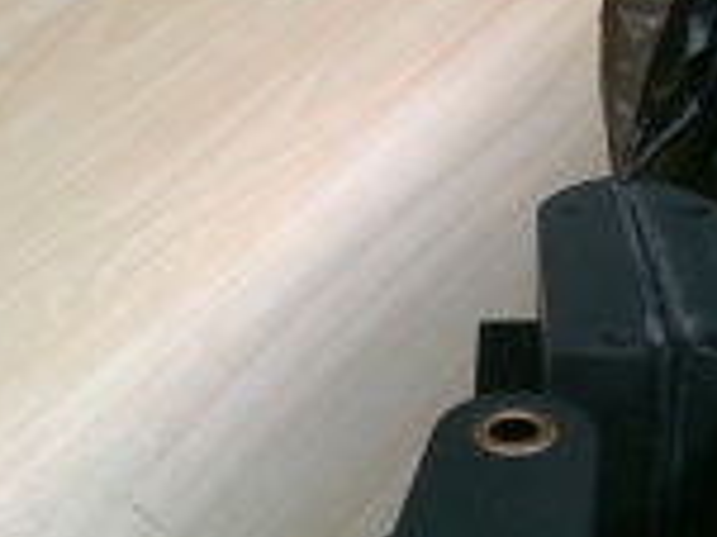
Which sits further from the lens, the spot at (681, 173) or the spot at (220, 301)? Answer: the spot at (220, 301)
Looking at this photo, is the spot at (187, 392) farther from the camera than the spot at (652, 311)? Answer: yes
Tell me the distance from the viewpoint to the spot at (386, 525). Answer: approximately 27.4 centimeters
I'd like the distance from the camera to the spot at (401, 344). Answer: approximately 30.2 centimeters
